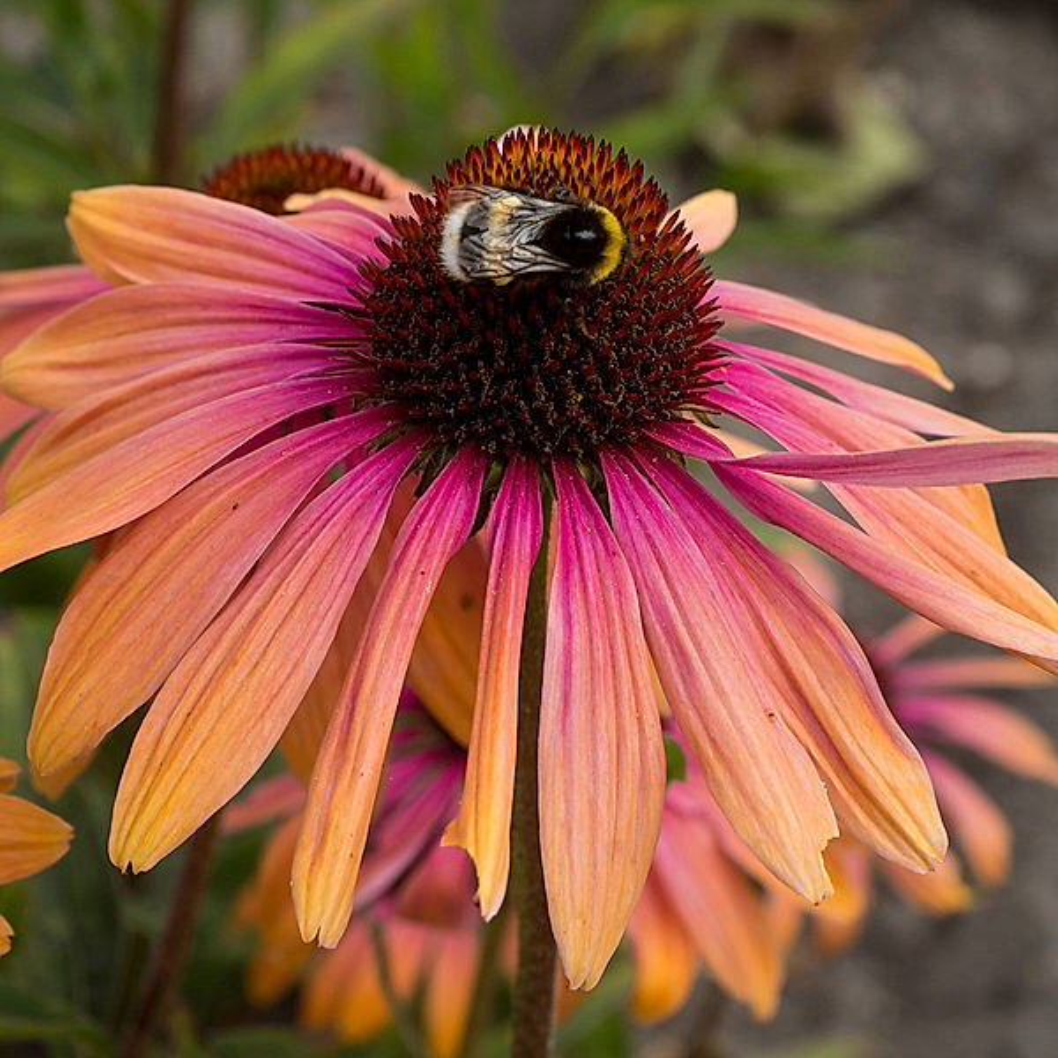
Along the viewing direction, how far away is the dark red disc florets at x=543, y=321?
around 0.206 m
What's the depth of the orange petal at x=595, y=739 in this frame?
around 0.183 m
depth from camera for the bumblebee
around 0.197 m
I'd like the distance from the camera to point x=189, y=577.
around 0.195 m
Checking: how far is point x=563, y=889 from my camera right now?
around 0.177 m
